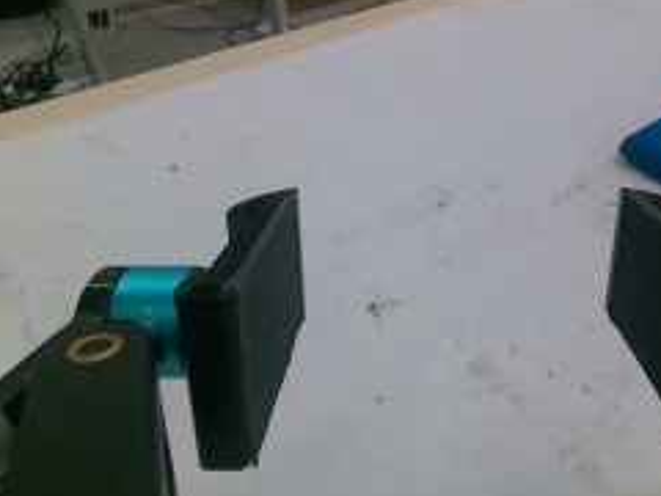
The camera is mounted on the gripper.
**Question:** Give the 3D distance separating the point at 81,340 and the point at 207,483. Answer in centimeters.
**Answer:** around 14.5cm

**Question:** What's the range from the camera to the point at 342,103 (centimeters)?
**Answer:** around 38.5cm

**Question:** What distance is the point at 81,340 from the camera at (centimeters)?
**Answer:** around 7.3cm

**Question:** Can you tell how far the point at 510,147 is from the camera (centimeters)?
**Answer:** around 33.2cm

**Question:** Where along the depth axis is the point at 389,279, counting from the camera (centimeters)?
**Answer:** around 26.3cm

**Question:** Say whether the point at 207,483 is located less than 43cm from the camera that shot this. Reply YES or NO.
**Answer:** YES

